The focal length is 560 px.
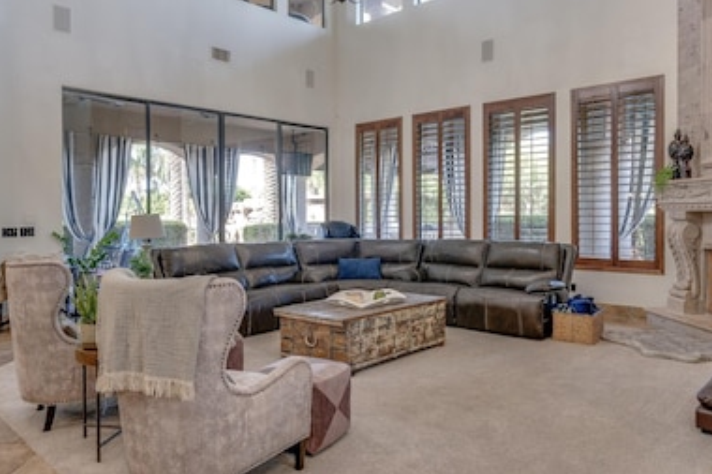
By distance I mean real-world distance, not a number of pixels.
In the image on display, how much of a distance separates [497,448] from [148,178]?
604cm

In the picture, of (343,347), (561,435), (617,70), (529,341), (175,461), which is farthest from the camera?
(617,70)

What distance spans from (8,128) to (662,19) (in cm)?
761

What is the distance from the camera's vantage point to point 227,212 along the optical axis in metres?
8.59

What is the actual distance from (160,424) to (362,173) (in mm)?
7670

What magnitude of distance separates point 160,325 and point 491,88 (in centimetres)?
688

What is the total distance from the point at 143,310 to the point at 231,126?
264 inches

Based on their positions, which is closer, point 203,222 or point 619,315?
point 619,315

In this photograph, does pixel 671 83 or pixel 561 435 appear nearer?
pixel 561 435

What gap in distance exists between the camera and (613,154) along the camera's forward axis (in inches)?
274

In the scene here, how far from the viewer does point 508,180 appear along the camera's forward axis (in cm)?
794

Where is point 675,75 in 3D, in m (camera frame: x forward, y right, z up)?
(6.39, 3.66, 1.85)

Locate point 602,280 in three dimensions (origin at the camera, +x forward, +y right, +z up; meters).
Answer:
(7.13, 3.11, -0.53)

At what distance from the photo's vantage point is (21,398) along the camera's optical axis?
3.75 m

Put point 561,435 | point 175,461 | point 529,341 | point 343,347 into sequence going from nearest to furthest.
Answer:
point 175,461 < point 561,435 < point 343,347 < point 529,341

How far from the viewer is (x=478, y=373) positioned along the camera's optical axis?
4.70m

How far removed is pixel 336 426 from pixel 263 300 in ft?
10.7

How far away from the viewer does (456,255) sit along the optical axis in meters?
7.25

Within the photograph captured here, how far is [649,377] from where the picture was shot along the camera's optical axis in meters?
4.54

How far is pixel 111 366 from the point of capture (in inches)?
94.4

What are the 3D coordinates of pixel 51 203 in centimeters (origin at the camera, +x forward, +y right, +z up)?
(670, -363, 41)

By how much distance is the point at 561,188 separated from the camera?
7.42 m

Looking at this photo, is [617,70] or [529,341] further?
[617,70]
